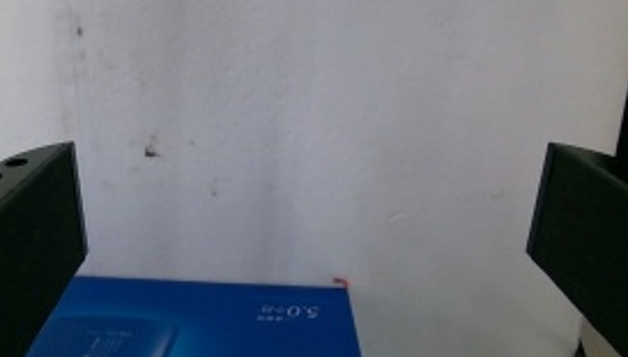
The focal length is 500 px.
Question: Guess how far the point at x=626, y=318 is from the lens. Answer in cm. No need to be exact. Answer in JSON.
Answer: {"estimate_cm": 8}

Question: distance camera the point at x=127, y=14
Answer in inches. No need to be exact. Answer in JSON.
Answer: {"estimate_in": 10}

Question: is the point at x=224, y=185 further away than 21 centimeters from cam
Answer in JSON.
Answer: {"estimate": true}

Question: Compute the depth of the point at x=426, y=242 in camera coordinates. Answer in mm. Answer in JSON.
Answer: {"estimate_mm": 301}

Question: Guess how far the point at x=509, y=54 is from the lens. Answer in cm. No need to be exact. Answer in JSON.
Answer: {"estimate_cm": 27}

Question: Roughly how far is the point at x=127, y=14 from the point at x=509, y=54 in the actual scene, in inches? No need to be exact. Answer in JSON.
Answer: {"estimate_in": 8}

